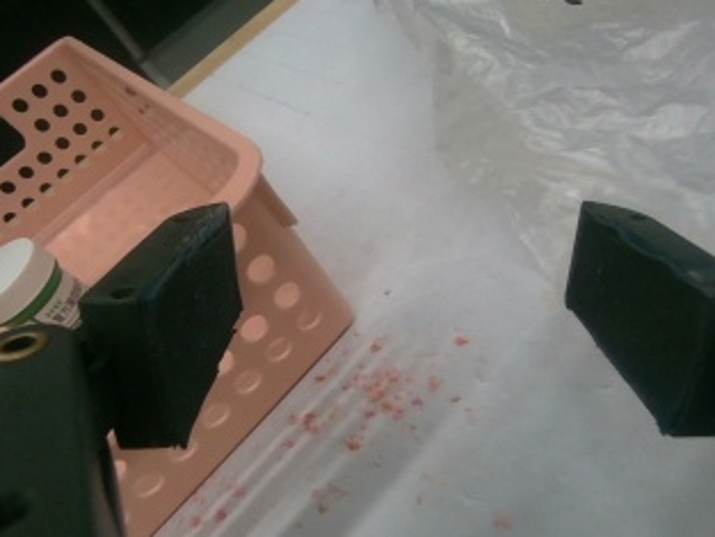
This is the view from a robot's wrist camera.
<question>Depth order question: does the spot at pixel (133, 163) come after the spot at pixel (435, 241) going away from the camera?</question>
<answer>yes</answer>
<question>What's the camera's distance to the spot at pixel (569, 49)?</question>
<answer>roughly 23.2 cm</answer>
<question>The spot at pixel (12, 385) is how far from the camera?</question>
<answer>roughly 6.4 cm</answer>
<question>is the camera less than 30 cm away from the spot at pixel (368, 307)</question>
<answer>yes</answer>
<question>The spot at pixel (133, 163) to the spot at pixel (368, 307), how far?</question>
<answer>roughly 25.1 cm</answer>
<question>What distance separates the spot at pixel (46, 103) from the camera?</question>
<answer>roughly 32.7 cm</answer>
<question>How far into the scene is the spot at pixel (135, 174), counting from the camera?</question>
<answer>roughly 35.1 cm</answer>
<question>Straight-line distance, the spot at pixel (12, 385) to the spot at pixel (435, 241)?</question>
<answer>roughly 15.8 cm</answer>
